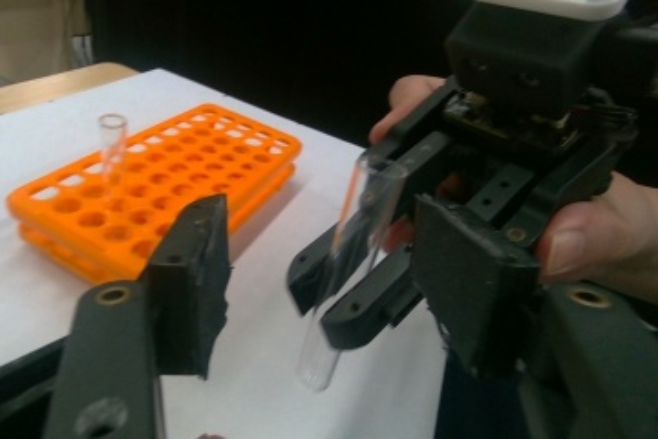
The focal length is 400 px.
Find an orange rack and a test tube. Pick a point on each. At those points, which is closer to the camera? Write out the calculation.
Orange rack: at (209, 152), depth ≈ 36.8 cm
Test tube: at (379, 174), depth ≈ 11.1 cm
Compare the depths: 11.1 < 36.8
Answer: test tube
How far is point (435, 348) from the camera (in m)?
0.29
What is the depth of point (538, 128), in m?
0.15
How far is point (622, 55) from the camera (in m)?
0.12
